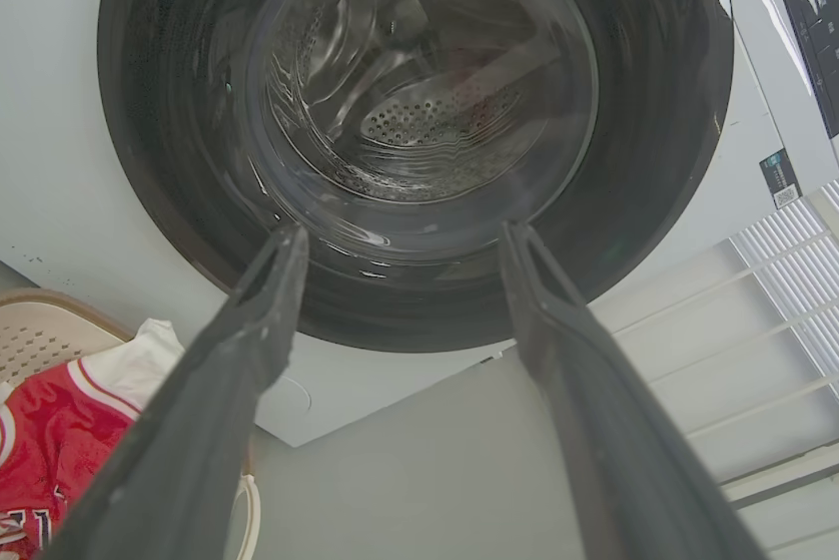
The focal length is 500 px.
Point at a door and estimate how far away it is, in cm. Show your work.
Pixel: (176, 112)
Edges: (104, 107), (723, 107)
Size in pixels = 723 − 104 = 619 px
True size ≈ 49.4 cm
Depth = focal length × true size / size in pixels = 500 × 49.4 / 619 = 39.9 cm
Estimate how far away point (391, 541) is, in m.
0.829
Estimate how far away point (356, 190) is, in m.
0.535
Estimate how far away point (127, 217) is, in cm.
49.6
